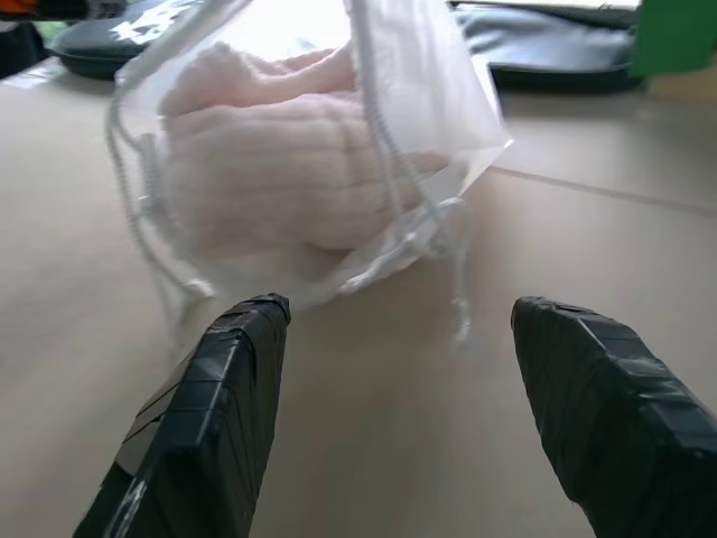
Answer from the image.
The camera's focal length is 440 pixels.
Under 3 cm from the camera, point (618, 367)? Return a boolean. False
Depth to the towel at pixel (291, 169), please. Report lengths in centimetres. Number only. 15.0
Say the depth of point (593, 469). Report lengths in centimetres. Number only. 6.7
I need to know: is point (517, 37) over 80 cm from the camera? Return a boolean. False
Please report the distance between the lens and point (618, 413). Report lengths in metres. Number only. 0.061
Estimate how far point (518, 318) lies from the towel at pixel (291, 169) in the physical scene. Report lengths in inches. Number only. 3.5
